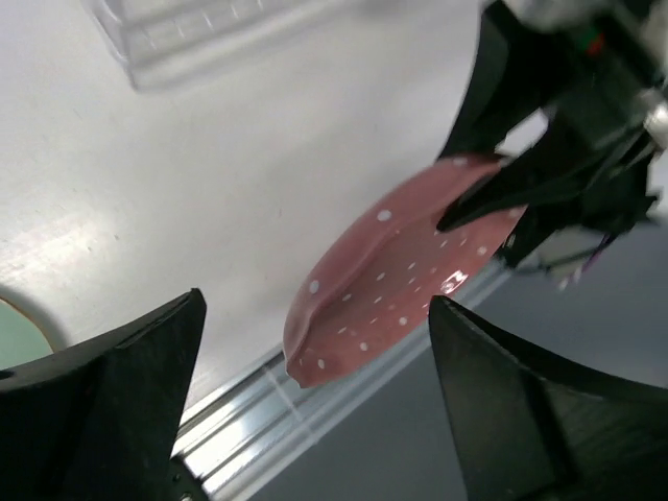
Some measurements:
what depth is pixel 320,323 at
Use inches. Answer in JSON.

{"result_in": 10.5}

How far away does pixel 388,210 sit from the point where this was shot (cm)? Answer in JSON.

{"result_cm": 18.0}

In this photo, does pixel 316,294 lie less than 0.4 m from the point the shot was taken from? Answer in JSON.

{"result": true}

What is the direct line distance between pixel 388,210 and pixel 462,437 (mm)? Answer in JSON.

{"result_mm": 99}

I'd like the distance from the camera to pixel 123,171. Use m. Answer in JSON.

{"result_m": 0.360}

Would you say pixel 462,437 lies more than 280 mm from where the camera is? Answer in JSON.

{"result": false}

